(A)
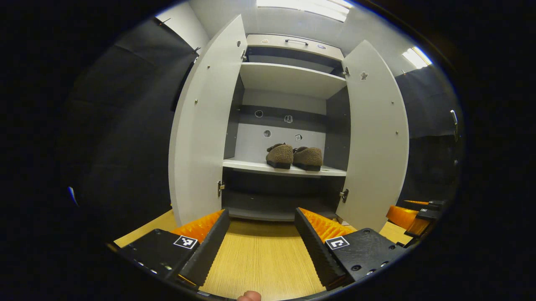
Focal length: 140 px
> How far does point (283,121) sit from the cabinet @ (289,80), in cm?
Around 26.2 centimetres
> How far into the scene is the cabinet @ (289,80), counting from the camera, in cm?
Around 54.5 centimetres
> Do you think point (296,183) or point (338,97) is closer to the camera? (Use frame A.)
Point (338,97)
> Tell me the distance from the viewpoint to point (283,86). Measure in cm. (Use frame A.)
Around 63.2 centimetres
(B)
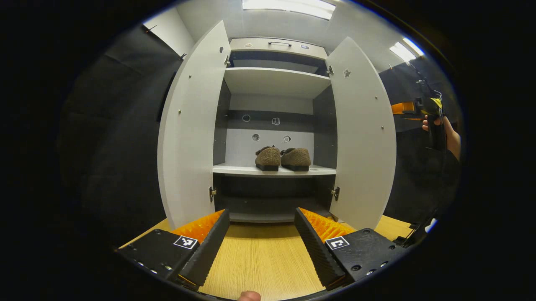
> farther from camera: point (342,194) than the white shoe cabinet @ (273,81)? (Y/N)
N
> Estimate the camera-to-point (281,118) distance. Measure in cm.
Around 72.0 centimetres
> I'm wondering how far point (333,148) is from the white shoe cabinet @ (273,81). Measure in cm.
Around 43.8 centimetres
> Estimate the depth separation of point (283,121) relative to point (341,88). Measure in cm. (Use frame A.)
Around 20.4 centimetres
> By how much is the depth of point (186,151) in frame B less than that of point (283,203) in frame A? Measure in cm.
33.3 centimetres
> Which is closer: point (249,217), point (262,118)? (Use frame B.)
Point (249,217)
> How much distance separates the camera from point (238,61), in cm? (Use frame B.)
Around 57.1 centimetres
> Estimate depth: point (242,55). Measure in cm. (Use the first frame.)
Around 43.4 centimetres
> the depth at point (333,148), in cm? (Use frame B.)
Around 51.4 centimetres
